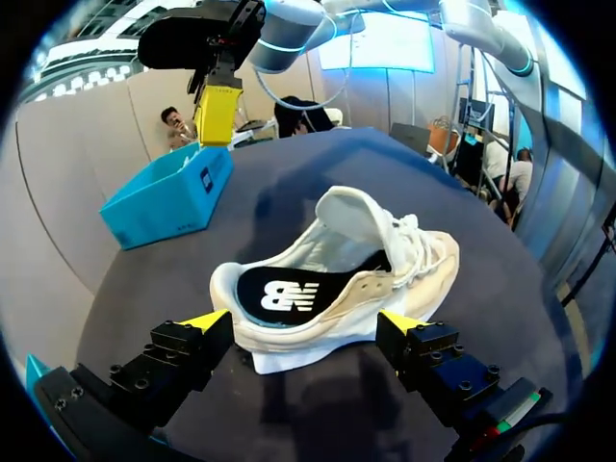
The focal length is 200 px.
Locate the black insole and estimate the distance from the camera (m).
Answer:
[280,294], 0.165 m

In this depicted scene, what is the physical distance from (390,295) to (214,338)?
12.9 cm

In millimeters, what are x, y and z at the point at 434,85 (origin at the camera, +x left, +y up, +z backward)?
(-1326, 1555, -1338)

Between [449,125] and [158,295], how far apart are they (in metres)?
2.088

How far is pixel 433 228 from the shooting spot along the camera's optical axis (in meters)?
0.309

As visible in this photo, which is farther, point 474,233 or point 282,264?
point 474,233

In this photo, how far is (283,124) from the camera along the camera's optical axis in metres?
1.372

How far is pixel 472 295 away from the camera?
7.93 inches

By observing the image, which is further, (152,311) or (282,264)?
(152,311)

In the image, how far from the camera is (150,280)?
30.8cm

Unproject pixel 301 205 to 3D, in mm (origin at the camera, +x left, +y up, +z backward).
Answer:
(9, 63, -418)

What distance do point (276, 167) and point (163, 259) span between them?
42.1cm

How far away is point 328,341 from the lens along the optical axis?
0.523ft

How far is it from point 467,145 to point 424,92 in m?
0.728

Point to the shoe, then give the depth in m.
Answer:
[337, 279], 0.194 m

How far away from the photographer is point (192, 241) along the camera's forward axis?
0.383m

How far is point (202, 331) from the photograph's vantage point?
7.0cm

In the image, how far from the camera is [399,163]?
1.740 ft
